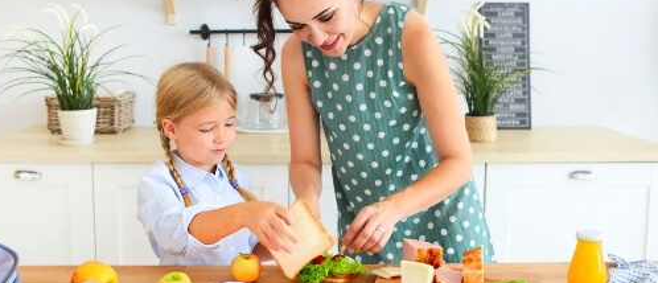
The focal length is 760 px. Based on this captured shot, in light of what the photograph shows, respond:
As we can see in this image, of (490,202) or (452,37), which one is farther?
(452,37)

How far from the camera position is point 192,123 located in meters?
1.80

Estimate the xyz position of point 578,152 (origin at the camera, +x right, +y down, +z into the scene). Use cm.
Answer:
(87, 4, 263)

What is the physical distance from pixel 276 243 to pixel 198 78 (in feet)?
1.72

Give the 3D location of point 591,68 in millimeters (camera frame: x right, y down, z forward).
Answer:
(1114, -311, 3212)

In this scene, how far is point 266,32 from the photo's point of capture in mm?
1732

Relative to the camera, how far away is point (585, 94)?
3.23 meters

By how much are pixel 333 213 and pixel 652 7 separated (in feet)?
5.31

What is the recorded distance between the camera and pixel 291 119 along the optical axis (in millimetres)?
1896

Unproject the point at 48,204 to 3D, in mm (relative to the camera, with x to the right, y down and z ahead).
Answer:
(-977, 218, 2675)

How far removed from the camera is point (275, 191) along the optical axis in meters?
2.67

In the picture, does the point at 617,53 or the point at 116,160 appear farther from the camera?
the point at 617,53

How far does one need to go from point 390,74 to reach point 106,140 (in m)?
1.46

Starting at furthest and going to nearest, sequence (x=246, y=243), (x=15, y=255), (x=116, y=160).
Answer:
(x=116, y=160) > (x=246, y=243) > (x=15, y=255)

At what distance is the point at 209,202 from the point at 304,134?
11.3 inches

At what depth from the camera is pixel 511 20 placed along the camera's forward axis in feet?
10.3

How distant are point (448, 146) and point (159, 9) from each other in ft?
6.08

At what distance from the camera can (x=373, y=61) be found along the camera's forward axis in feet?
5.80

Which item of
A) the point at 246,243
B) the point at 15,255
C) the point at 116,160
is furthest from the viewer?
the point at 116,160

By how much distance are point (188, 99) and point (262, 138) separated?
1.14 meters

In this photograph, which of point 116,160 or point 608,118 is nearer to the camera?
point 116,160

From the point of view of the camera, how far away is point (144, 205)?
173 cm

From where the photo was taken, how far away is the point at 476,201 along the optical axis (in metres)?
1.93
